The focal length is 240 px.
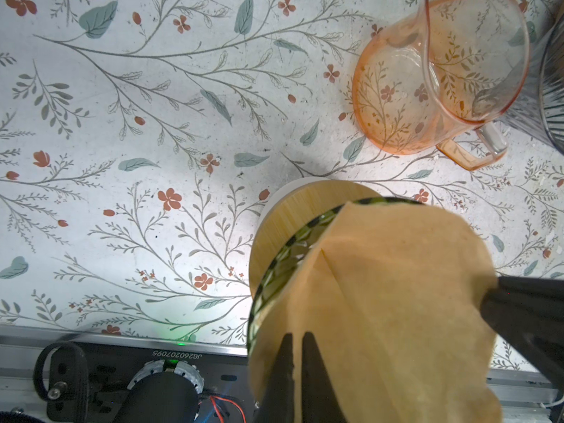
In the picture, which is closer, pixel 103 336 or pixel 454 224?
pixel 454 224

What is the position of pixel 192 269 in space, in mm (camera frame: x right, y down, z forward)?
(-83, 51, 230)

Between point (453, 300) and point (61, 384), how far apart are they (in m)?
0.322

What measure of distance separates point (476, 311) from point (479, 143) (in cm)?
22.3

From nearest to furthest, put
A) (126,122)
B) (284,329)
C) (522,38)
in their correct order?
(284,329)
(522,38)
(126,122)

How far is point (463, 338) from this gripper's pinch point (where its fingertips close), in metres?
0.071

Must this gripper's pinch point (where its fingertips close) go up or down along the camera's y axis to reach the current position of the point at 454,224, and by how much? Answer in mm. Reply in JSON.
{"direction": "up", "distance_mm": 46}

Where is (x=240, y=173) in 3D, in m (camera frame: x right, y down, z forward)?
(-0.037, -0.032, 0.220)

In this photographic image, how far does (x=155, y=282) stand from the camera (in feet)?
0.749

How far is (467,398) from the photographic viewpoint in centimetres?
9.0

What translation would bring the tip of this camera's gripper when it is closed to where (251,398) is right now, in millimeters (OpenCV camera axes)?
(-36, 132, 157)

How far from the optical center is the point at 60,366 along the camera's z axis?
0.742ft

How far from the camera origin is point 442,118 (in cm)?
14.7

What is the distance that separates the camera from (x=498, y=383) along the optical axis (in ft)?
0.966

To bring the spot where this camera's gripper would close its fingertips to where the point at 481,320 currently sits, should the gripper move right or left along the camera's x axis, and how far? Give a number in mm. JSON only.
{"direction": "right", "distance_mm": 77}

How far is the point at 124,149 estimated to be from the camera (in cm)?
20.8

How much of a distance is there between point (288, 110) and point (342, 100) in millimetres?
51

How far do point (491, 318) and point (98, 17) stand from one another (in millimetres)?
302

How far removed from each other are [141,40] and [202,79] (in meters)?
0.051

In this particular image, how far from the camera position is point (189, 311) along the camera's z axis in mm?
236

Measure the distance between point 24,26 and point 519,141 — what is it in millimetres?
457

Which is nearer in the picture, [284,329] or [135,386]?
[284,329]

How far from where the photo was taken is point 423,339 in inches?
4.03

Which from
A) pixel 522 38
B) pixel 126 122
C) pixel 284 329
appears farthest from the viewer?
pixel 126 122

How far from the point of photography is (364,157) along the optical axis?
229 mm

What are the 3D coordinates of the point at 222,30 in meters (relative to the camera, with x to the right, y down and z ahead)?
(-0.048, -0.140, 0.200)

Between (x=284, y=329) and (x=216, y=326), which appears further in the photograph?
(x=216, y=326)
